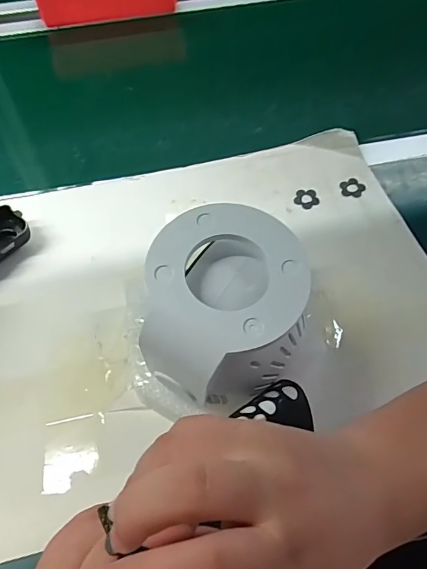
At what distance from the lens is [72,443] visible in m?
0.323

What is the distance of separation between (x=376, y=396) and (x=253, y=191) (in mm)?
247

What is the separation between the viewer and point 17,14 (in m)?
0.737

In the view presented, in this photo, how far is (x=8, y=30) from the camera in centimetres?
73.0

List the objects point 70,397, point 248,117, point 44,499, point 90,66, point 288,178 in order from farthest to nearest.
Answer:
point 90,66 > point 248,117 > point 288,178 > point 70,397 > point 44,499

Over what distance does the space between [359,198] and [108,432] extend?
336mm

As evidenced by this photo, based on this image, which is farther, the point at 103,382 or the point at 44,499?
the point at 103,382

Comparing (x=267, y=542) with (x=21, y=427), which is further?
(x=21, y=427)

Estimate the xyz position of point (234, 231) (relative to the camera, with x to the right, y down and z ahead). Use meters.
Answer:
(0.013, -0.032, 0.254)

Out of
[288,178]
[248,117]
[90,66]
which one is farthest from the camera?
[90,66]

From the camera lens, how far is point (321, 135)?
505mm

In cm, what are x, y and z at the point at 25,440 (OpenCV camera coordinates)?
(-14.3, 11.8, 32.4)

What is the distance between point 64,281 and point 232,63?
1.490ft

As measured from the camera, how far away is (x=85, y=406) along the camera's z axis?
0.337 m

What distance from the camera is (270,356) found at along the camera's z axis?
26.0 centimetres

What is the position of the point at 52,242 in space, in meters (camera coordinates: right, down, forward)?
(-0.165, -0.043, 0.437)

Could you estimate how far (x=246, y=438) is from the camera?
0.561 ft

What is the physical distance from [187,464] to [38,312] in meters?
0.292

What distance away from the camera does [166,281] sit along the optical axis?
0.780ft

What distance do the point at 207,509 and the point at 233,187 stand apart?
0.385m

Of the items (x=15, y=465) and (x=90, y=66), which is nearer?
(x=15, y=465)

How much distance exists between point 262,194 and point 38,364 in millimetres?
281

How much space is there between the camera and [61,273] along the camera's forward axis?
0.413 m
